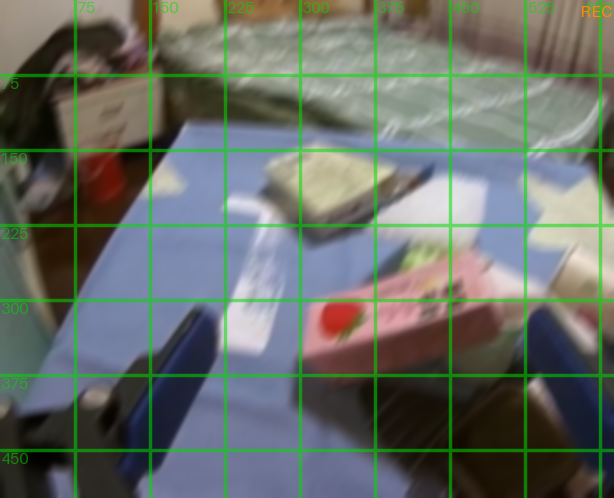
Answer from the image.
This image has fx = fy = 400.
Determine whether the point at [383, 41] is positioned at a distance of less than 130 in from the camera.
yes
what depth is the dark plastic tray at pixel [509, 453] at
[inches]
7.2 in
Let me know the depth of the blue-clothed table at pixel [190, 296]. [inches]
12.9 in
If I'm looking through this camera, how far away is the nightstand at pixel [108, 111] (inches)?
67.1 in
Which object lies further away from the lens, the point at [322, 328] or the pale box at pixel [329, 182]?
the pale box at pixel [329, 182]
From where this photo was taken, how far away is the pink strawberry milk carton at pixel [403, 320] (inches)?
8.8 in
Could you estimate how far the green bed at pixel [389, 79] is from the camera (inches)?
58.5 in
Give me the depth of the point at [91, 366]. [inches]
10.3 in
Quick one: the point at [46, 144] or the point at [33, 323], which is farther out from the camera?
the point at [46, 144]
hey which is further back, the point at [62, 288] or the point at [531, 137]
the point at [62, 288]
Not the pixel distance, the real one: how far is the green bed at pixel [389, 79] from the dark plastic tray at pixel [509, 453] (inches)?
61.1 in
